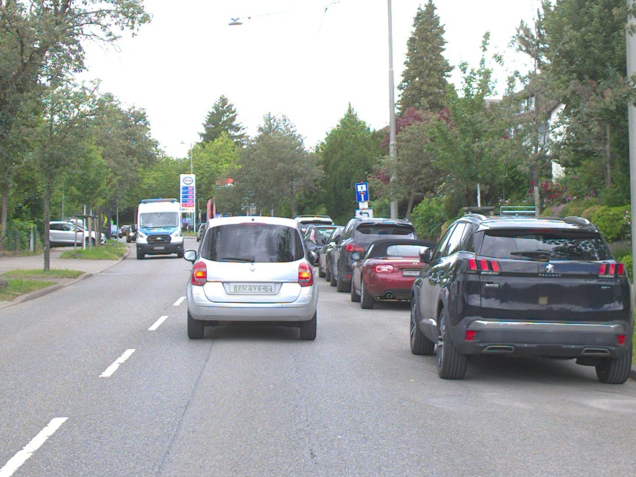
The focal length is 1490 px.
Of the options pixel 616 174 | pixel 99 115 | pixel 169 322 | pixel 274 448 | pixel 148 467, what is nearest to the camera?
pixel 148 467

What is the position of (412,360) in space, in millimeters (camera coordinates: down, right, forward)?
(1356, 1056, 16689)

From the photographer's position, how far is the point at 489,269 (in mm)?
14113

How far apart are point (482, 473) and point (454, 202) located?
180 ft

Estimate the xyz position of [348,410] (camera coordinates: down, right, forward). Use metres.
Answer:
(1.39, 0.25, 12.20)

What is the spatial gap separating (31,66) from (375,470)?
22.6m

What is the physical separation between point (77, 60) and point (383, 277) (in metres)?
8.16

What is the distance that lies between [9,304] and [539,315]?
16.0m

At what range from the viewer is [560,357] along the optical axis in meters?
13.9

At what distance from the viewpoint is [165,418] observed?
1139 centimetres

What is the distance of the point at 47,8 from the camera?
113 ft

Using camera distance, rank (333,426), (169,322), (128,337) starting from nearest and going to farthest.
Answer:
(333,426) → (128,337) → (169,322)

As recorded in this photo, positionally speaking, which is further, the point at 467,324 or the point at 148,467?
the point at 467,324

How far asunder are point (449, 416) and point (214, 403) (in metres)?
2.00

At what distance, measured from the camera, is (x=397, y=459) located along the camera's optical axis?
9.76m

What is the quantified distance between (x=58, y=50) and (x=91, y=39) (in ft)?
3.96

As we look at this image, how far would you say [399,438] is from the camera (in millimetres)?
10630

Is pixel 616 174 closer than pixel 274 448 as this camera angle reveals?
No

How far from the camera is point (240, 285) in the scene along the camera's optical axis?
1802cm

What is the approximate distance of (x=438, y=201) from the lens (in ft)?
211

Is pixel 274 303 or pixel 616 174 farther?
pixel 616 174

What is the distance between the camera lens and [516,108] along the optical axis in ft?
91.4

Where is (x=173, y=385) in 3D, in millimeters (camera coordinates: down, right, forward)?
(1353, -1337, 13775)
